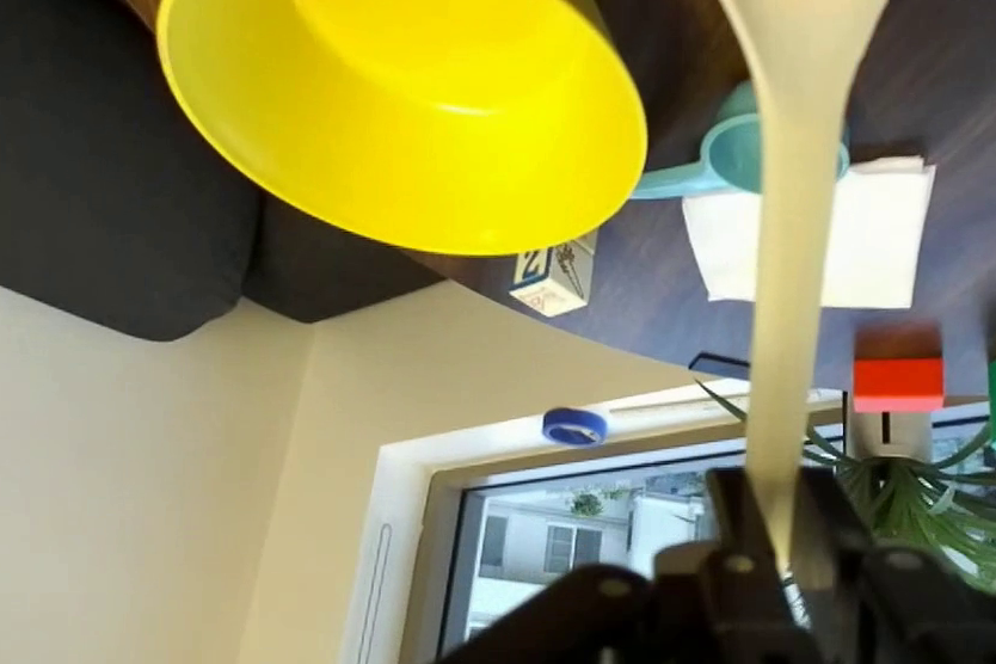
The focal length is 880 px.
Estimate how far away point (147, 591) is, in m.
1.575
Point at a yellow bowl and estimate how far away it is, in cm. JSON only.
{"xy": [430, 117], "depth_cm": 41.0}
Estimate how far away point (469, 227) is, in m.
0.415
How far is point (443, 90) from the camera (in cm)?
40.2
